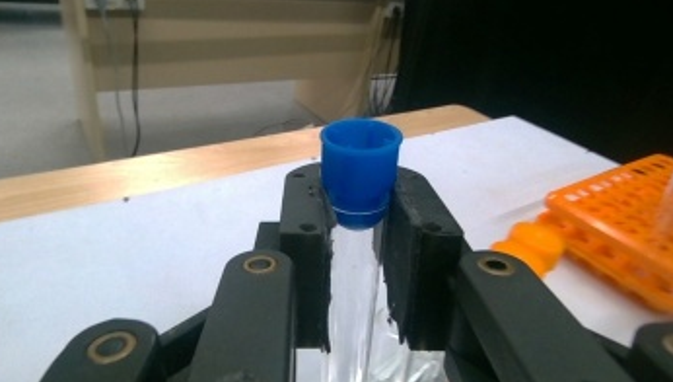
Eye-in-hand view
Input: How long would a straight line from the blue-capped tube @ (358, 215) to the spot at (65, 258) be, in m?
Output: They're about 0.276 m apart.
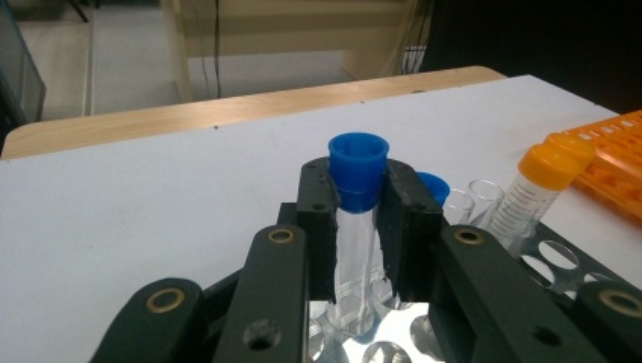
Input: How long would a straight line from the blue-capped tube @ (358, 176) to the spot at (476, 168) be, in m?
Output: They're about 0.308 m apart.
